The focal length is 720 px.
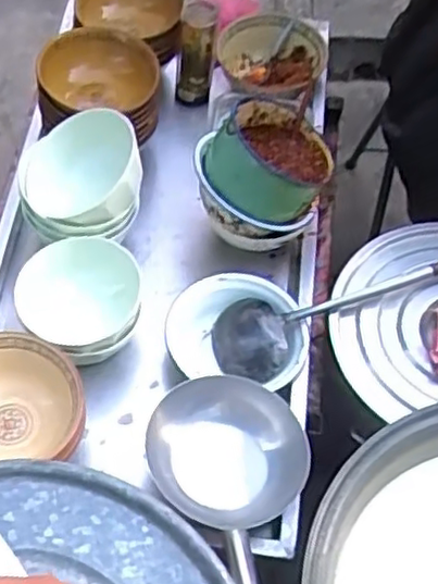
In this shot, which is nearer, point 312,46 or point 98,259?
point 98,259

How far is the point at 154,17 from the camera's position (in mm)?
1313

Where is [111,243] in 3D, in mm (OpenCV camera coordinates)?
(-154, -67, 1019)

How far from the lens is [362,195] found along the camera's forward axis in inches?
68.80

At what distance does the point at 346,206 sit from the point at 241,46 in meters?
0.56

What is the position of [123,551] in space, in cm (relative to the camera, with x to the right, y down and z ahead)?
(-8.8, 24.0, 63.5)

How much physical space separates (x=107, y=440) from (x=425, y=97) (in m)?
0.69

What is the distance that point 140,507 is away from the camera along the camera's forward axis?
25.48 inches

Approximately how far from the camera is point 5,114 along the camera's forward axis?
1.73 metres

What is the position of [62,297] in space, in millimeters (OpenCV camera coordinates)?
(-232, 9, 1047)

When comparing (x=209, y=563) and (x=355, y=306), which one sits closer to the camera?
(x=209, y=563)

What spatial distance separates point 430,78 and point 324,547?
28.47 inches

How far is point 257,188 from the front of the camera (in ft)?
3.35

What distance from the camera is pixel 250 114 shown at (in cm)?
109.4

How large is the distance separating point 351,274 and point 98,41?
52.3 centimetres

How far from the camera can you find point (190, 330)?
1079mm

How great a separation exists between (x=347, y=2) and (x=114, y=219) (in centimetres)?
109.9

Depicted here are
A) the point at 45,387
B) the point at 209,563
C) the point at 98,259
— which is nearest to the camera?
the point at 209,563

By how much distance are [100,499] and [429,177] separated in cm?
73.8

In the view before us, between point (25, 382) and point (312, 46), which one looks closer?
point (25, 382)

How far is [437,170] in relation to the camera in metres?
1.14

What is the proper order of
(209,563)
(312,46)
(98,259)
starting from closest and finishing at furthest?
(209,563) < (98,259) < (312,46)

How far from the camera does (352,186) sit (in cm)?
174.8
